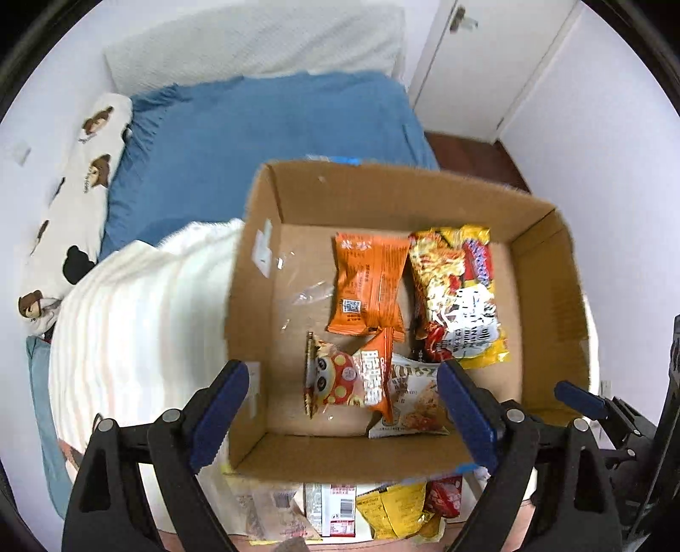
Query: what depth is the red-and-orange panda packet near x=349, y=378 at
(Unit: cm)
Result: 19.4 cm, roughly.
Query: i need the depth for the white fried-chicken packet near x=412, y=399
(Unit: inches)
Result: About 8.1 in.
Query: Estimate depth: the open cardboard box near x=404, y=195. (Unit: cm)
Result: Depth: 22.4 cm.
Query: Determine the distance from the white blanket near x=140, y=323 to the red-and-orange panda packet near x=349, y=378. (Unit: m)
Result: About 0.218 m apart.
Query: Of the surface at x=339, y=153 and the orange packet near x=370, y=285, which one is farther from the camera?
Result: The surface at x=339, y=153 is farther.
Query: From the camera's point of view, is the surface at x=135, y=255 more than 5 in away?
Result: Yep.
